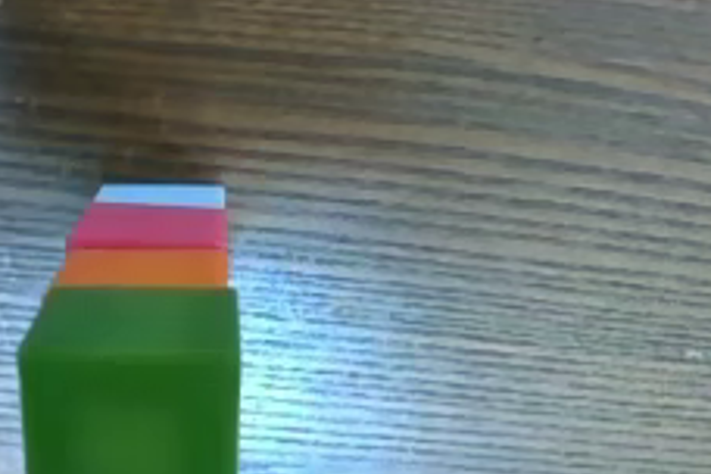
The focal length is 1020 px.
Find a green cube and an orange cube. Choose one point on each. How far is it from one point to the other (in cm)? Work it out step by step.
Green cube: at (129, 347), depth ≈ 12.1 cm
Orange cube: at (95, 266), depth ≈ 15.0 cm
Difference across the image ≈ 1.5 cm
Depth difference = 15.0 − 12.1 = 2.9 cm
Total distance = √(difference across the image² + depth difference²) = √(1.5² + 2.9²) = 3.3 cm
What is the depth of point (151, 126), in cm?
21.0
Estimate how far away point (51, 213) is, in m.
0.216
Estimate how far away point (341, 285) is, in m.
0.223
